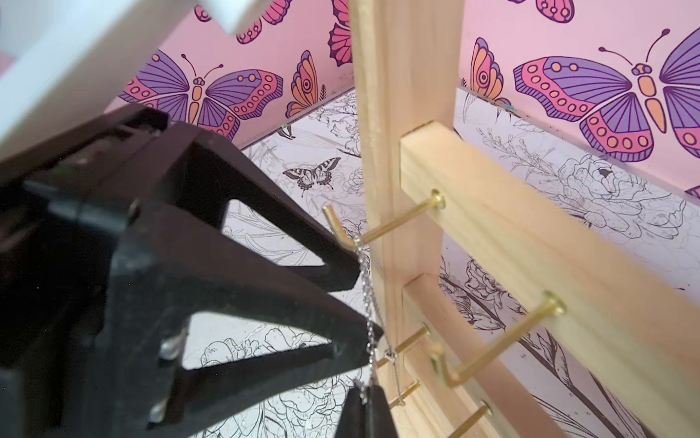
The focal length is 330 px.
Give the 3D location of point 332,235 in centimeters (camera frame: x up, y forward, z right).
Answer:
(-0.6, 14.1, -0.7)

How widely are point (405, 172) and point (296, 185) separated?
407 mm

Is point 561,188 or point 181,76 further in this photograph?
point 181,76

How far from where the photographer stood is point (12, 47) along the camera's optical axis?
0.269 feet

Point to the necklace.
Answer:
[371, 316]

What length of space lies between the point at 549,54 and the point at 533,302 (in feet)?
1.678

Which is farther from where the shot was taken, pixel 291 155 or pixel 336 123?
pixel 336 123

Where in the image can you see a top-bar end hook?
(382, 231)

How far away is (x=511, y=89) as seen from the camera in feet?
1.781

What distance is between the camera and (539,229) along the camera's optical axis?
0.259 feet

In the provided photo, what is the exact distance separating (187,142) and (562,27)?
1.698 feet

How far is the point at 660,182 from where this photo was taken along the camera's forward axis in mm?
398

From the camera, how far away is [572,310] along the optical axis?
72mm

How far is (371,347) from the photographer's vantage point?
4.59 inches

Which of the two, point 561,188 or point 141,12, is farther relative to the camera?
point 561,188

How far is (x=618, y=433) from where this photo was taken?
25.9cm

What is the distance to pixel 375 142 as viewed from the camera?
0.346 feet

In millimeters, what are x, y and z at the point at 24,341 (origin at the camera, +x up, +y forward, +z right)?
(-22, 66, -62)

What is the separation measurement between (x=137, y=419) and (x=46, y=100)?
0.072 metres
